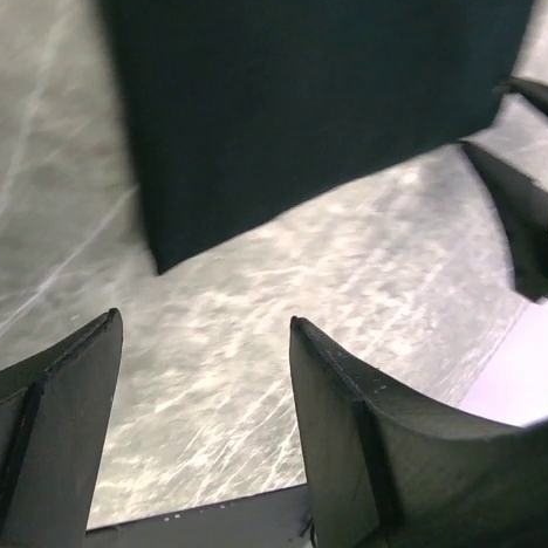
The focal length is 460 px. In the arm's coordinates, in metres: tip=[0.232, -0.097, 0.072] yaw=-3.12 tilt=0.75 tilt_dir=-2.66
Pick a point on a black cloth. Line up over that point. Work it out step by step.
Black cloth: at (269, 96)
Spot straight below the gripper: (114, 248)
Error right in the picture ≈ 0.078 m
Error up in the picture ≈ 0.051 m
Picture right, in the arm's axes = (cos(yaw), sin(yaw)) = (cos(-3.12), sin(-3.12)) = (-1.000, -0.022)
Picture up, in the arm's axes = (-sin(yaw), cos(yaw)) = (0.022, -1.000)
Move = error right × picture right + error up × picture up = 0.078 × (-1.000, -0.022) + 0.051 × (0.022, -1.000) = (-0.077, -0.053) m
Goal = tip + move = (0.232, -0.097) + (-0.077, -0.053) = (0.155, -0.150) m
Distance to move = √((-0.077)² + (-0.053)²) = 0.093 m
Lined up to begin with (within 0.02 m)? 0.093 ≥ 0.02, so no
